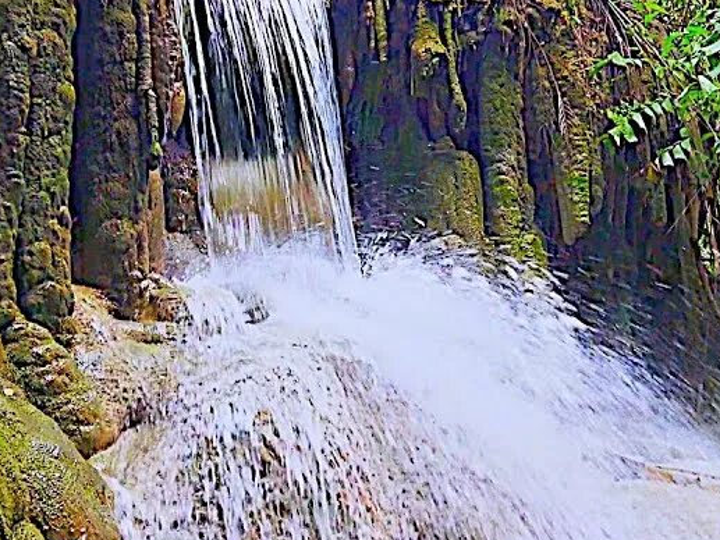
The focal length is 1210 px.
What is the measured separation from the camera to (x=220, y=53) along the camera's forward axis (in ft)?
32.1

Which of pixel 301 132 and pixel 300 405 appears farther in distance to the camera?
pixel 301 132

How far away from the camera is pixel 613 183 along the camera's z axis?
11227 millimetres

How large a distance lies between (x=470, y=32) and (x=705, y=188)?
8.36ft

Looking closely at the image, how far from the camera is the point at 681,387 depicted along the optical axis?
10.5 m

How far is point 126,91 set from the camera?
823 cm

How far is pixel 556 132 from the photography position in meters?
11.1

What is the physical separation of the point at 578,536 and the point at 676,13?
7870mm

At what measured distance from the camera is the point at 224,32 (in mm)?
9807

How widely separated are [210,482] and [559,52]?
662cm

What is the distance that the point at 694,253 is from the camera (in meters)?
11.3

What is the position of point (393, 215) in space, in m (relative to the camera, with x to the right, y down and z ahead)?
(0.29, -0.49, 10.65)

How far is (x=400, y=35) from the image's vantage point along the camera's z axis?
11.0m

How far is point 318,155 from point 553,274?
2.35 meters

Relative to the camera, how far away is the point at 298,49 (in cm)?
1057

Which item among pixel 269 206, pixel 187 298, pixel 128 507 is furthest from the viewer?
pixel 269 206

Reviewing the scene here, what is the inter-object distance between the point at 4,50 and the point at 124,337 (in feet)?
6.20

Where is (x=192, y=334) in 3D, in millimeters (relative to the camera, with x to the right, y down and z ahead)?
(-1085, 417, 7830)

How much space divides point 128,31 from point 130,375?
2633 millimetres

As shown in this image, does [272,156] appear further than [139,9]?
Yes

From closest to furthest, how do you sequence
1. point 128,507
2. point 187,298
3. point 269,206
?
point 128,507 → point 187,298 → point 269,206

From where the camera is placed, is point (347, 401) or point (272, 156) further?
point (272, 156)

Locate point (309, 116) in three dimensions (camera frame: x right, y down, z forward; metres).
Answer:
(-0.44, -1.33, 10.40)
